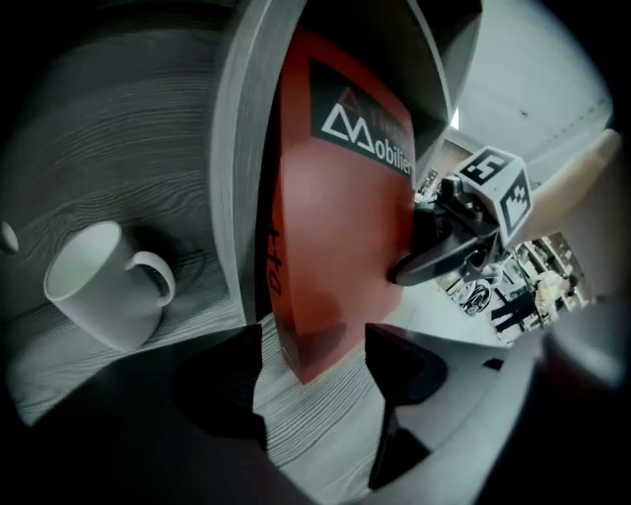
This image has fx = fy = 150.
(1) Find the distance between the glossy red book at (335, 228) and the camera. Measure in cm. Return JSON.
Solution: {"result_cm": 9}
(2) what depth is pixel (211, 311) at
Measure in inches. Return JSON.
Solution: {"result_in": 5}
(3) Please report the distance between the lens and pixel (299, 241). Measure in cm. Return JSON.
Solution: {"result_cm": 7}
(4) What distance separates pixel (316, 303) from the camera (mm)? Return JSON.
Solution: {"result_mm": 88}
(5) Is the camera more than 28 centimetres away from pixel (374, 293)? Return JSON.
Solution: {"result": false}
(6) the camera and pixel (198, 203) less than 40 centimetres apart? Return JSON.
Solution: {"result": true}
